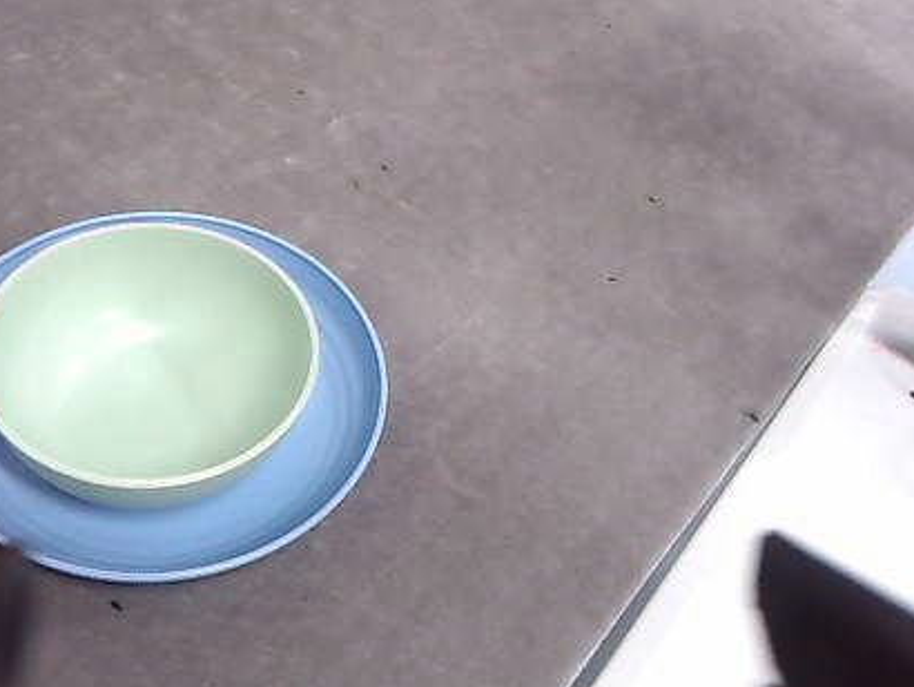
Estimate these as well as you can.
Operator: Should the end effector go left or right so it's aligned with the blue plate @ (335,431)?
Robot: Left
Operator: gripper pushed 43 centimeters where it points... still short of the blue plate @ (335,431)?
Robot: No
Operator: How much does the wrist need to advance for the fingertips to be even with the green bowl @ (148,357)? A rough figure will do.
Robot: 0.33 meters
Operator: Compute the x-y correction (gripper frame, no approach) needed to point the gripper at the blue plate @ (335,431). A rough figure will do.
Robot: 0.03 meters left, then 0.14 meters down
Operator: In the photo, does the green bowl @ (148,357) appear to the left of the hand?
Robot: Yes
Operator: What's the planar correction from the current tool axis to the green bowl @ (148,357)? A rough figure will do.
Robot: 0.12 meters left, then 0.11 meters down
